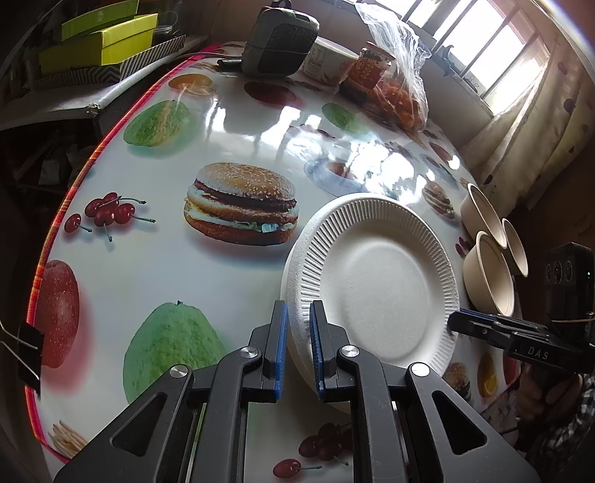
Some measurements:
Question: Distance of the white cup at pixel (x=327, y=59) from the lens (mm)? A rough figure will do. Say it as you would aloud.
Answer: three hundred twenty-nine millimetres

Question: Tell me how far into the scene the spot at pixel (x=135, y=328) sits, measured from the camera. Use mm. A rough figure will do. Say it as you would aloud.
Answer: one hundred twelve millimetres

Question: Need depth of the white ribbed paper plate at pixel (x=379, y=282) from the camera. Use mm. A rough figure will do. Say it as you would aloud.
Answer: one hundred sixty-four millimetres

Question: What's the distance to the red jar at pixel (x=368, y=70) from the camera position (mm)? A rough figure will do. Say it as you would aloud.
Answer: three hundred seventeen millimetres

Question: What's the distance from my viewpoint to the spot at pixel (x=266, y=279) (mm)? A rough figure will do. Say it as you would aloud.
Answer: one hundred fifty-nine millimetres

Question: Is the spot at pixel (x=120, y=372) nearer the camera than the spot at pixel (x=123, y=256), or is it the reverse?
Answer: the spot at pixel (x=120, y=372)

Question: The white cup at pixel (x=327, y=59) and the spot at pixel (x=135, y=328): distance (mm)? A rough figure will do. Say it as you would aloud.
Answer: five hundred millimetres

